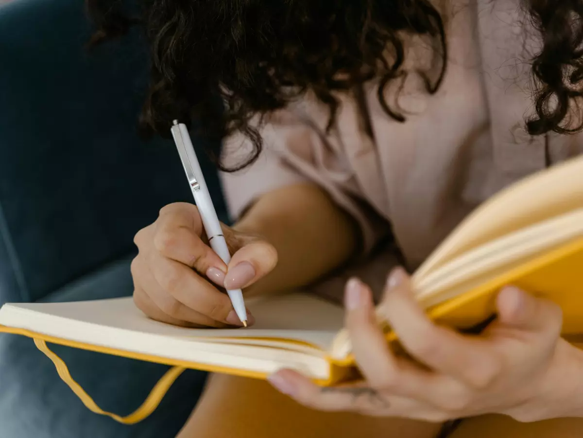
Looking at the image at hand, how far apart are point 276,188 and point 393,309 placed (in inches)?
15.8

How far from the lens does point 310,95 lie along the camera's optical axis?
59 centimetres

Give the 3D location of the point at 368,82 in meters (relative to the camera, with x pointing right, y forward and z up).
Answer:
(0.08, 0.56, 0.15)

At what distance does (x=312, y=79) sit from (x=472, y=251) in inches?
14.1

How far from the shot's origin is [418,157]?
56 cm

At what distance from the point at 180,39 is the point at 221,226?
0.56 feet

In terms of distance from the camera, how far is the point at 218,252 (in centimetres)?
42

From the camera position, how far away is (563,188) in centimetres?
25

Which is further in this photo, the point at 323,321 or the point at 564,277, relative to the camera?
the point at 323,321

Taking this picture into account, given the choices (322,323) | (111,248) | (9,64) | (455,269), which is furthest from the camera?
(111,248)

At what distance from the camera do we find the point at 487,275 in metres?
0.25

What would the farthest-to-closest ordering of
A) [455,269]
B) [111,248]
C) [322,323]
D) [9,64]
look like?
1. [111,248]
2. [9,64]
3. [322,323]
4. [455,269]

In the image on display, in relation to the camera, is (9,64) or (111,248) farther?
(111,248)

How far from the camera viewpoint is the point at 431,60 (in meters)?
0.52

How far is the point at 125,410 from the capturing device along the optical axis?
1.95ft

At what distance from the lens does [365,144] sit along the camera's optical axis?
0.58 meters

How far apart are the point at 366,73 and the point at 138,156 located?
35 centimetres

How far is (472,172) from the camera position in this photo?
1.84 ft

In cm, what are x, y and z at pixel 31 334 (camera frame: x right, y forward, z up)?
(-19, 37, -8)

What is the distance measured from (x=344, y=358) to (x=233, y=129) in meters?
0.38

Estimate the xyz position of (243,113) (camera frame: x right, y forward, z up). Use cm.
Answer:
(-5, 58, 12)

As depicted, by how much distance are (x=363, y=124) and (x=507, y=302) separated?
35 cm

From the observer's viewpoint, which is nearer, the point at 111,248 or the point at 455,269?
the point at 455,269
